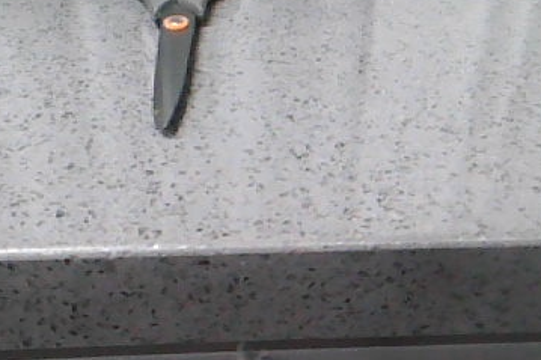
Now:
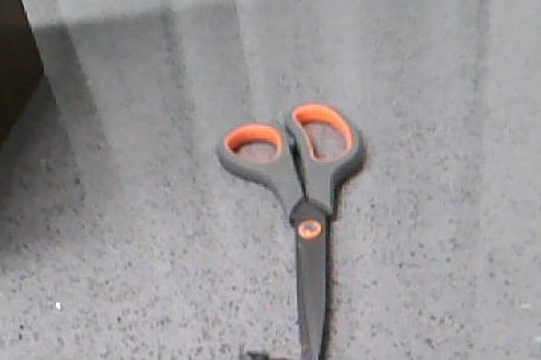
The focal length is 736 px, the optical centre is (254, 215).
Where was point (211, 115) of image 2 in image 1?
out of view
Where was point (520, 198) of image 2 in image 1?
[396, 19]
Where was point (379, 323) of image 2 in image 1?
[240, 102]
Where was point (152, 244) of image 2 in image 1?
out of view
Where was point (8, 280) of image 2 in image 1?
out of view
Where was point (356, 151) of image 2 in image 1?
out of view
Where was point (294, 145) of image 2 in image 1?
out of view
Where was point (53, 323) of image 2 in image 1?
out of view
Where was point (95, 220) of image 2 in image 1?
out of view
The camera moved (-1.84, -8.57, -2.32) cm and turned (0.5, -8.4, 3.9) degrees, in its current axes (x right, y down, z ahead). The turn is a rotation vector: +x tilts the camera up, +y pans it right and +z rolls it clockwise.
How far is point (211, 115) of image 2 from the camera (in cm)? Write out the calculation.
In image 1: out of view, so can't triangulate
Estimated depth: about 46.7 cm
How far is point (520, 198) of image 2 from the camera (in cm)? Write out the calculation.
In image 1: (396, 19)
Lens distortion: small
With the camera's turn undone = (396, 19) rotated by (-0.5, 8.4, -3.9) degrees = (497, 5)
Parallax in y = 5 - 198 = -193 px
Pixels from centre = 5 - 215 = -210 px
Depth = (focal length * move down - pixels from centre * move ahead) / parallax = (736 * (-8.57) - (-210) * (-2.32)) / (-193) = (-6307.52 - 487.2) / (-193) = -6794.72 / (-193) = 35.2 cm
